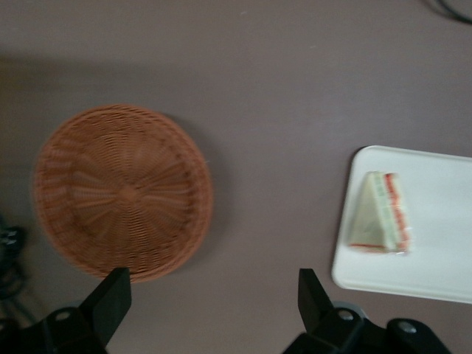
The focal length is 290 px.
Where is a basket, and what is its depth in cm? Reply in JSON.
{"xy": [123, 193], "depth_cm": 50.2}
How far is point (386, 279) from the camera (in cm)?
53.0
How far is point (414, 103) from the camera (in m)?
0.489
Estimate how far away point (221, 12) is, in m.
0.473
